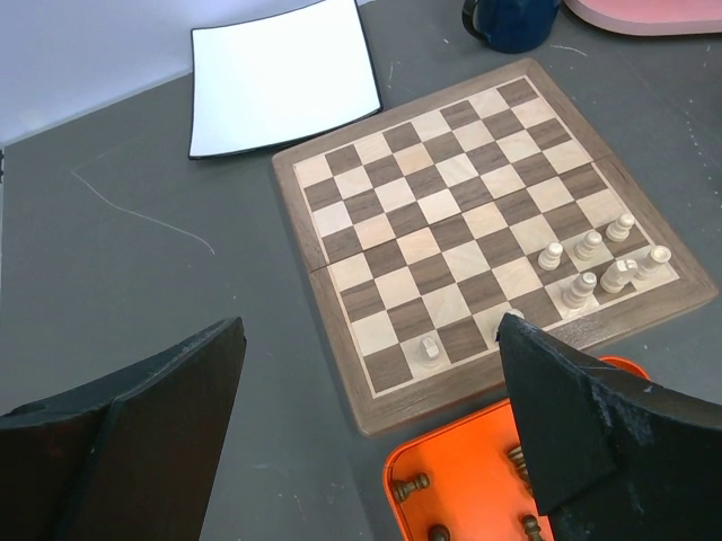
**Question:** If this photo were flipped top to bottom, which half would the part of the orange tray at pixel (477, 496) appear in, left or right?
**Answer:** Right

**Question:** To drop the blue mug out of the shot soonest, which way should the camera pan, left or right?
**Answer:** Left

